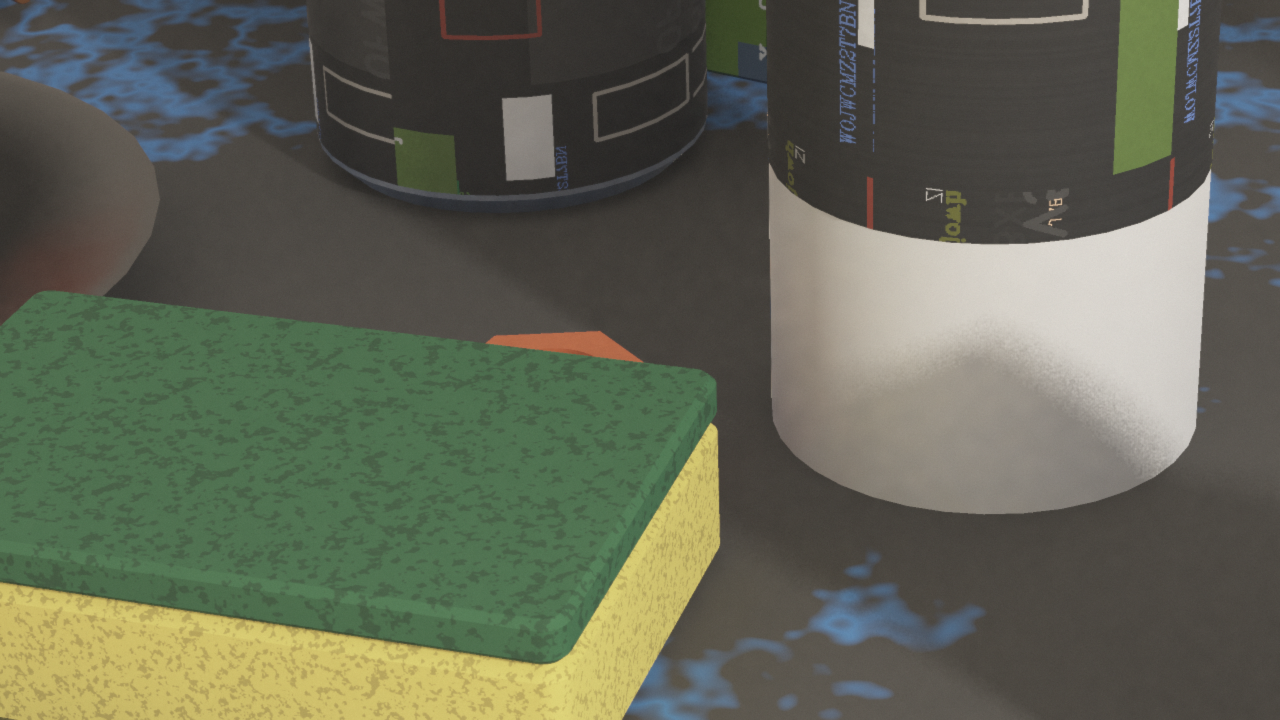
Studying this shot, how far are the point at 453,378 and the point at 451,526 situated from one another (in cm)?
3.7

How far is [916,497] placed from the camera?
42.1cm

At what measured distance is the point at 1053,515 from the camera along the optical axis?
41.9cm

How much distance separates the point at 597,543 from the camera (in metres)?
0.364

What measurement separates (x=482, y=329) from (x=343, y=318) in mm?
22

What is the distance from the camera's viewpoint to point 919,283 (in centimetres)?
40.6

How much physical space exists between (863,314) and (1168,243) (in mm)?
41

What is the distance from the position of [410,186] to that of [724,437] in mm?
91

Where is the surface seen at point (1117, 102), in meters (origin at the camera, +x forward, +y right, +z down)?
(0.395, 0.060, -0.032)

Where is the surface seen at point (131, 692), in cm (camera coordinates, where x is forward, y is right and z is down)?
(37.2, -6.0, 3.9)

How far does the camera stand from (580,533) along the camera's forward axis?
366 mm

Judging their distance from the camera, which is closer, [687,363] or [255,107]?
[687,363]

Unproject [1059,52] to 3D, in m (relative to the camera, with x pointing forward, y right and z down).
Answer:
(0.389, 0.052, -0.038)

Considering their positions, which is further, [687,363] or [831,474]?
[687,363]

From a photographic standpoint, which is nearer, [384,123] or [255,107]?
[384,123]

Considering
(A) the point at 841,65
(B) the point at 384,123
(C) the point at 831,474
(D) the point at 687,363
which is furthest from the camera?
(B) the point at 384,123

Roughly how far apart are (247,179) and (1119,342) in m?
0.172

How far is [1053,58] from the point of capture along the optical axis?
0.389m

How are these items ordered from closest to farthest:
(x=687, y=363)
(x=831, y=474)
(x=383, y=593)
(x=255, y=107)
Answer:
1. (x=383, y=593)
2. (x=831, y=474)
3. (x=687, y=363)
4. (x=255, y=107)

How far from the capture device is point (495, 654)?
0.352 meters

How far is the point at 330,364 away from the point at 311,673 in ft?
0.184

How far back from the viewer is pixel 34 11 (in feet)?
1.952

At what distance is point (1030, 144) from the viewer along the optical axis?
1.293 ft
